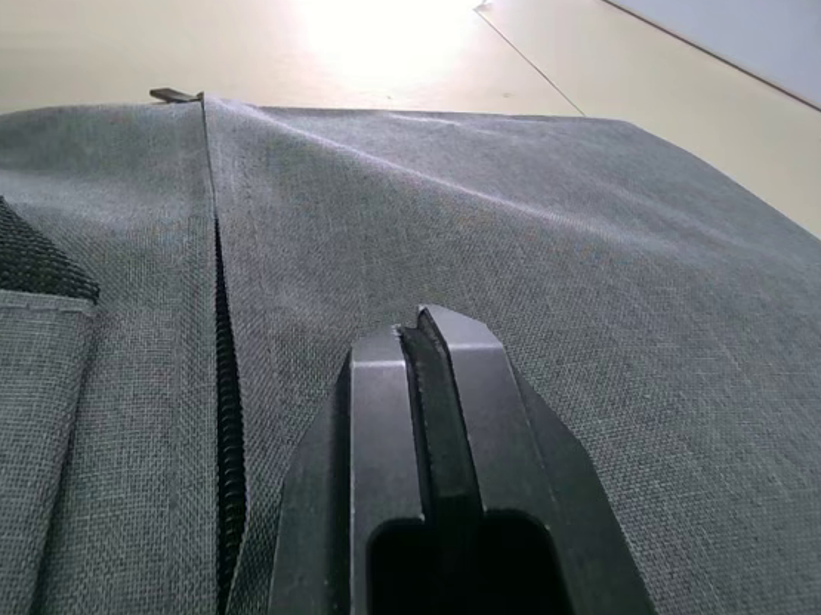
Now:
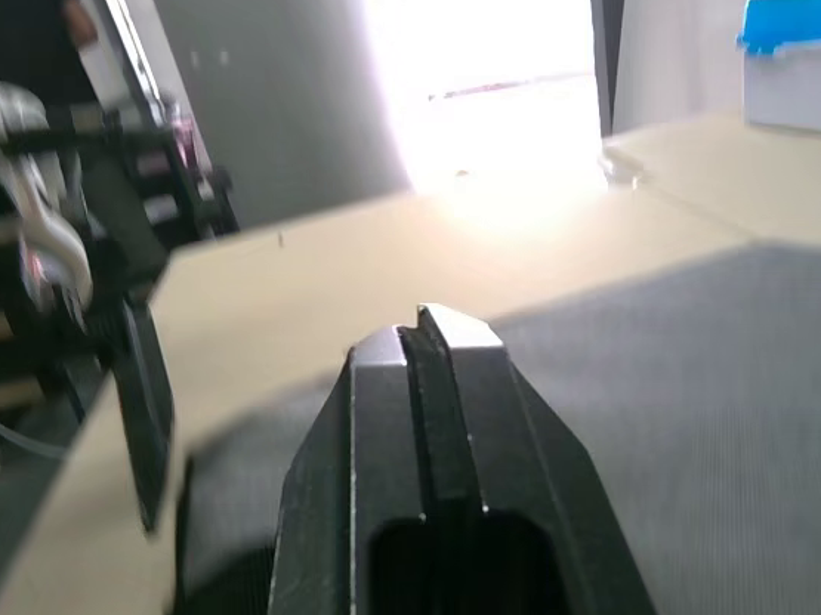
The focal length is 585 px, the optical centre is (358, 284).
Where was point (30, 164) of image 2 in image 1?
out of view
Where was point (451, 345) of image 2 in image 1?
on the gripper
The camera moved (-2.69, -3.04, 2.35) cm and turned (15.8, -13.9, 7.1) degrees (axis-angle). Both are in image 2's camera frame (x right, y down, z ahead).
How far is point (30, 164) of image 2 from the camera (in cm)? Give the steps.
Match in image 1: out of view, so can't triangulate
Estimated depth ≈ 18.3 cm
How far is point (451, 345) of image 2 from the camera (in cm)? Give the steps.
Match in image 1: it moves with the camera, so can't triangulate
Estimated depth ≈ 7.6 cm
